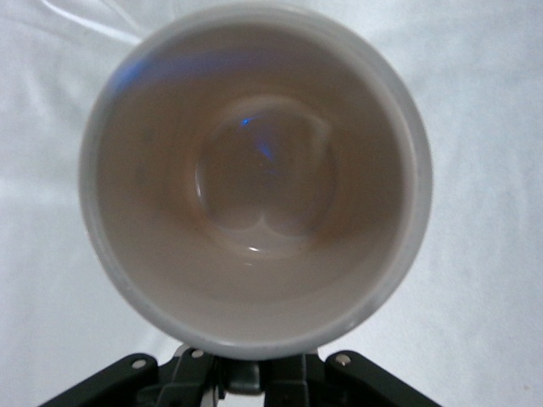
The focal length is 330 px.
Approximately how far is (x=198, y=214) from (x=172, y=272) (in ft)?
0.157

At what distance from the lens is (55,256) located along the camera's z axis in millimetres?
254

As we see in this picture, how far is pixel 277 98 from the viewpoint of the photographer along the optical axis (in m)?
0.148

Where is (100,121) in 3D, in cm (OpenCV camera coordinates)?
(-5.1, -2.4, 9.5)

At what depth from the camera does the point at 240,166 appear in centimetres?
16.0

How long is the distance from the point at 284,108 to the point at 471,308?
0.205 metres

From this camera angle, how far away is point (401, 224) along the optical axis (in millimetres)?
152

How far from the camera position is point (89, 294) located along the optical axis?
252 mm

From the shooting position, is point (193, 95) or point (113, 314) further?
point (113, 314)

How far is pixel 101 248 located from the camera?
9.5 centimetres

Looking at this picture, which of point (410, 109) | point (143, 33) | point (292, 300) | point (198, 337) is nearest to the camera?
point (198, 337)

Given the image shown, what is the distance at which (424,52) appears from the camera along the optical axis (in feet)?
0.814

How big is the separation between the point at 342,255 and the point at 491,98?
0.199m

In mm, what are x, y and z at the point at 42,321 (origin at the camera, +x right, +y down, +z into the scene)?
(-179, 91, 253)

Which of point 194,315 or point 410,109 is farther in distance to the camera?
point 410,109

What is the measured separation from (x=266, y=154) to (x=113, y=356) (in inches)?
8.09

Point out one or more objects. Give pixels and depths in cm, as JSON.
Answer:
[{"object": "white mug", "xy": [254, 178], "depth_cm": 16.0}]

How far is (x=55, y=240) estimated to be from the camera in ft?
0.837
